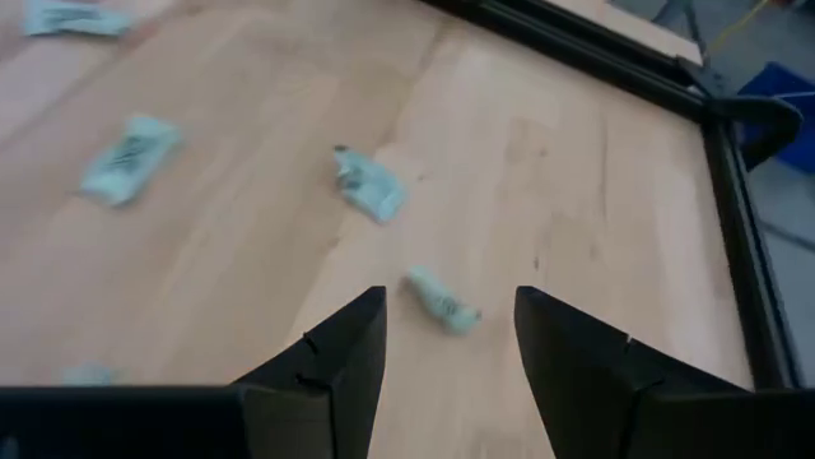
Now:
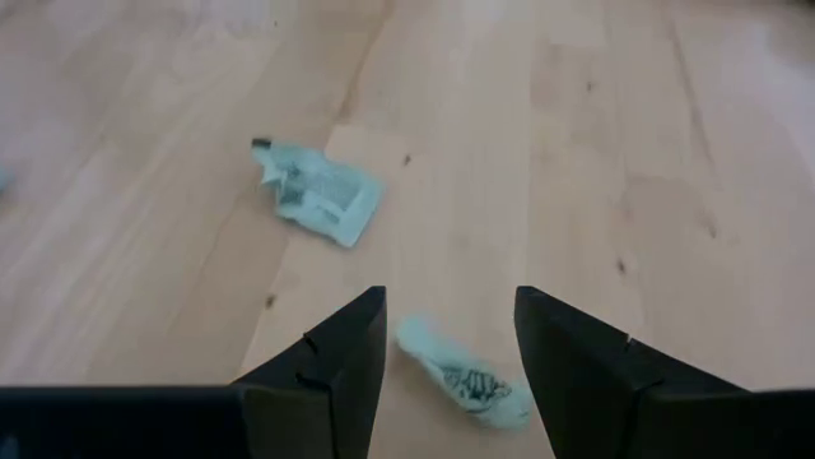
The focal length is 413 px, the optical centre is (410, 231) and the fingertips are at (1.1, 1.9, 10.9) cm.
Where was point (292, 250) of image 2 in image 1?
[349, 218]
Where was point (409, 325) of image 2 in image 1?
[414, 268]
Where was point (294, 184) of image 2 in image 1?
[355, 178]
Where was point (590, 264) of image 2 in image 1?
[519, 258]
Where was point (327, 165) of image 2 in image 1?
[376, 170]
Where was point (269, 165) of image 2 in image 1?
[344, 163]
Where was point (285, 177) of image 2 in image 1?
[352, 173]
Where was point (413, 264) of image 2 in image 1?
[418, 239]
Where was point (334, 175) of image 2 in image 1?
[380, 177]
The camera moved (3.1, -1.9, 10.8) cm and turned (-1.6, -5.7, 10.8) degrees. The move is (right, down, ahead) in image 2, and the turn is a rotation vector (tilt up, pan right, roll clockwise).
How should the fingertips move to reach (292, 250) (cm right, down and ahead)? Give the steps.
Same point in image 1: (349, 218)
Lens distortion: small
Without the rotation = (349, 218) rotated by (1.6, 5.7, -10.8) degrees = (388, 214)
Disparity in x = 388 - 292 = 96 px
Pixels from centre = 388 - 410 = -22 px
Depth = (focal length × move right - pixels from centre × move ahead) / disparity = (413 × 3.1 - (-22) × 10.8) / 96 = (1280.3 - (-237.6)) / 96 = 1517.9 / 96 = 15.8 cm
Right of the camera = (x - centre x) × depth / focal length = (292 - 410) × 15.8 / 413 = -4.5 cm
Down from the camera = (y - centre y) × depth / focal length = (250 - 231) × 15.8 / 413 = 0.7 cm
Offset = (right, down, depth) - fingertips = (-4.5, 0.7, 15.8) - (1.1, 1.9, 10.9) = (-5.6, -1.2, 4.9) cm
If I closed now, would that point be between the fingertips? no
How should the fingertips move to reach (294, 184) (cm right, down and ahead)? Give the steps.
Same point in image 1: (355, 178)
Lens distortion: small
Without the rotation = (355, 178) rotated by (1.6, 5.7, -10.8) degrees = (386, 174)
Disparity in x = 386 - 294 = 92 px
Pixels from centre = 386 - 410 = -24 px
Depth = (focal length × move right - pixels from centre × move ahead) / disparity = (413 × 3.1 - (-24) × 10.8) / 92 = (1280.3 - (-259.2)) / 92 = 1539.5 / 92 = 16.7 cm
Right of the camera = (x - centre x) × depth / focal length = (294 - 410) × 16.7 / 413 = -4.7 cm
Down from the camera = (y - centre y) × depth / focal length = (184 - 231) × 16.7 / 413 = -1.9 cm
Offset = (right, down, depth) - fingertips = (-4.7, -1.9, 16.7) - (1.1, 1.9, 10.9) = (-5.8, -3.8, 5.8) cm
If I closed now, would that point be between the fingertips? no
